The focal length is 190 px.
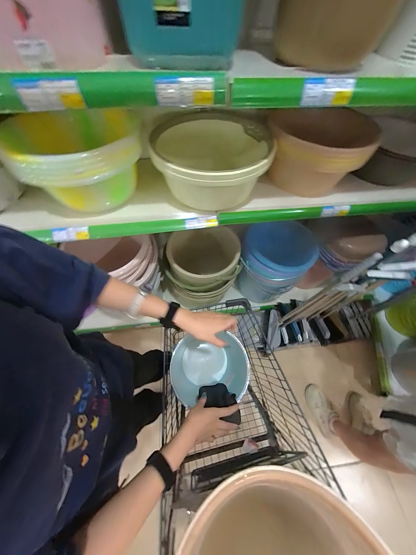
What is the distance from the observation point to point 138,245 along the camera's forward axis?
1087mm

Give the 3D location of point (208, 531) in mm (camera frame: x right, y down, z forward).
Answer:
(2, 484, 355)

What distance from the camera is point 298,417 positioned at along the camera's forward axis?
1.624 ft

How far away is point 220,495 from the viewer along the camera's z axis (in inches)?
12.35

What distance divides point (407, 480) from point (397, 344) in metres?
0.680

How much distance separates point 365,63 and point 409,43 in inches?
3.02

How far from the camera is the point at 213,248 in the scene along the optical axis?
1160 mm

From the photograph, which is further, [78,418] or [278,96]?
[278,96]

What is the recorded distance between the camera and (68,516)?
0.217 metres

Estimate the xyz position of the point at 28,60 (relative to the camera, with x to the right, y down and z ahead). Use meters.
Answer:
(-0.273, -0.329, 0.283)

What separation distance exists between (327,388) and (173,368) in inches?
43.74

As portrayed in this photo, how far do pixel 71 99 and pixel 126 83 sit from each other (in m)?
0.093

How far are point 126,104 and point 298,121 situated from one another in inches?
23.66

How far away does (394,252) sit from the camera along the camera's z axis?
0.515 m

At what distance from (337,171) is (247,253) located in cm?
45.8

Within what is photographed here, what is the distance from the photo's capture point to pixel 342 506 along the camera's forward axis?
11.76 inches

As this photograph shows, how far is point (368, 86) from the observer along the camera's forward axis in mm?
350

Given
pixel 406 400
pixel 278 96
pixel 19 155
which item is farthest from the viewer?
pixel 406 400

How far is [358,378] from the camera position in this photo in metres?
1.182

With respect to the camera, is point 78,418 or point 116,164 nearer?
point 78,418

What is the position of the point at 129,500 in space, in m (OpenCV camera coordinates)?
(-0.123, 0.350, 0.292)

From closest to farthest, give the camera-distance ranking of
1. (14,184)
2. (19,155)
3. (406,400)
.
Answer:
(19,155), (14,184), (406,400)
